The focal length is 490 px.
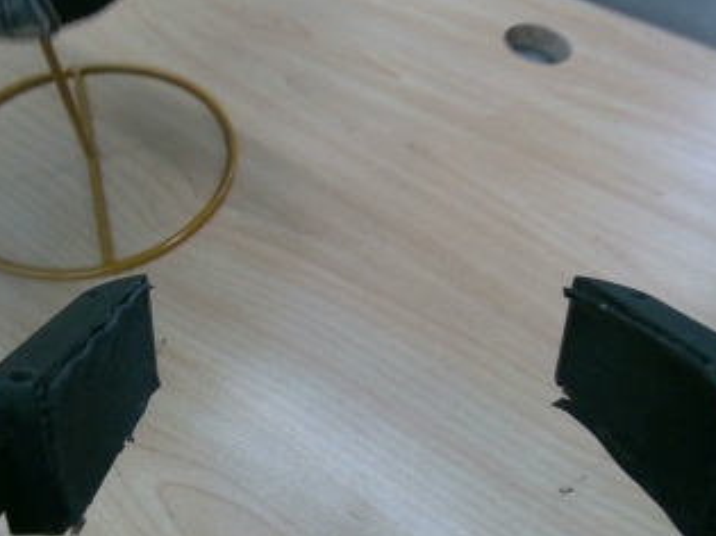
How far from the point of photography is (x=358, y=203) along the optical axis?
0.27 m

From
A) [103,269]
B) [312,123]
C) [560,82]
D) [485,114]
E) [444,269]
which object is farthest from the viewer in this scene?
[560,82]

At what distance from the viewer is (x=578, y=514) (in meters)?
0.20

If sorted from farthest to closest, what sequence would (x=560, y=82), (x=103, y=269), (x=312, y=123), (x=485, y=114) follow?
(x=560, y=82), (x=485, y=114), (x=312, y=123), (x=103, y=269)

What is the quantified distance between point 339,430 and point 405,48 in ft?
0.89

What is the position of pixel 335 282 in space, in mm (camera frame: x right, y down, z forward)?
(-12, 7, 242)

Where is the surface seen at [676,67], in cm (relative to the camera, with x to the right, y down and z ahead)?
(23.3, -14.8, 38.4)

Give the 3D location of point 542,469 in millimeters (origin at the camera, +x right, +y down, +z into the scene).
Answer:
(75, 83, 210)

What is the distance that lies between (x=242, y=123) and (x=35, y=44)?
6.12 inches

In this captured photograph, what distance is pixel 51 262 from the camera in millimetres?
225

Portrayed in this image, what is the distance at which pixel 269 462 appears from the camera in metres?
0.19

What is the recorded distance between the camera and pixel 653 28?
410 mm

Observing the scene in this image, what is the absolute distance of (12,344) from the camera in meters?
0.20

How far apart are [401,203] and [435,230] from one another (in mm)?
24

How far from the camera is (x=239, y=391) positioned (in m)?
0.21

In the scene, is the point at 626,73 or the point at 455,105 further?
the point at 626,73

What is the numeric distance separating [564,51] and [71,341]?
40.6 cm

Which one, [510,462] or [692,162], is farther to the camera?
[692,162]

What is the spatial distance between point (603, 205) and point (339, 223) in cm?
15.5

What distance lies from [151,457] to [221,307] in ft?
0.23

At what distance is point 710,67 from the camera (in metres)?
0.39

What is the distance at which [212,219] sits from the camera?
251 mm

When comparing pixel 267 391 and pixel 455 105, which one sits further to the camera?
pixel 455 105
